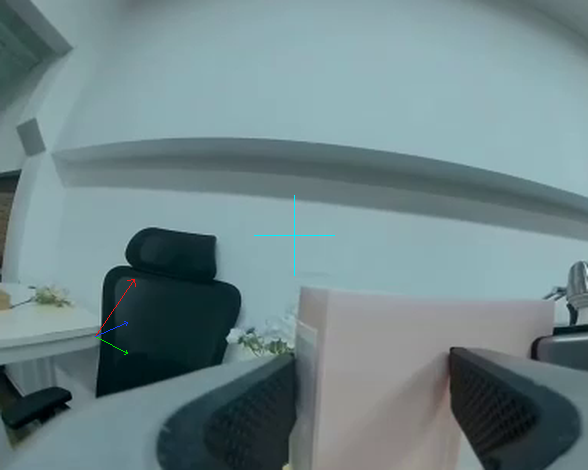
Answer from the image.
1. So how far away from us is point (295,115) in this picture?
77.6 centimetres
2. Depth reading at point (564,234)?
59.2 centimetres
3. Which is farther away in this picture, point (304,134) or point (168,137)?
point (168,137)
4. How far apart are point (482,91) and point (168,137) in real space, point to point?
126.6 centimetres
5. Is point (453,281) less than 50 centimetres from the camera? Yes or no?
no
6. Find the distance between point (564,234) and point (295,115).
128.6 centimetres
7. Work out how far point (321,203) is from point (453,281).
58.0 centimetres
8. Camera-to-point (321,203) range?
86.0 centimetres
